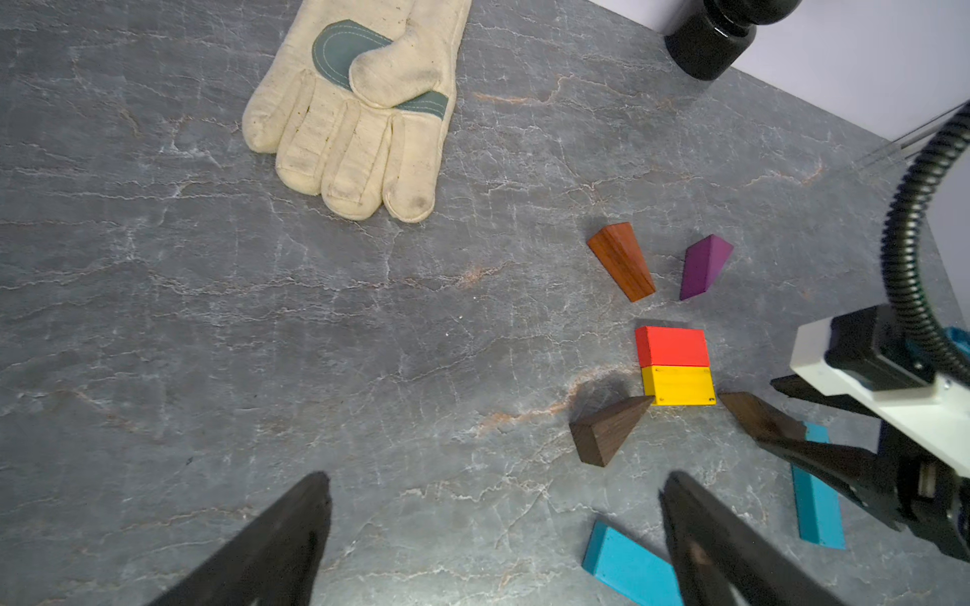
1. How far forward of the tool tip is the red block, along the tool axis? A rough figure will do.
0.17 metres
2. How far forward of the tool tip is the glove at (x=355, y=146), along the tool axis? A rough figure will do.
0.21 metres
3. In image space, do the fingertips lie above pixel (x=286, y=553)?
Yes
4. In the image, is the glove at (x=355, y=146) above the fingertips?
Yes
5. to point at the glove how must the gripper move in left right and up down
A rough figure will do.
Left by 0.10 metres and up by 0.07 metres
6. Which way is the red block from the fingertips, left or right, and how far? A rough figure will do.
Right by 0.14 metres
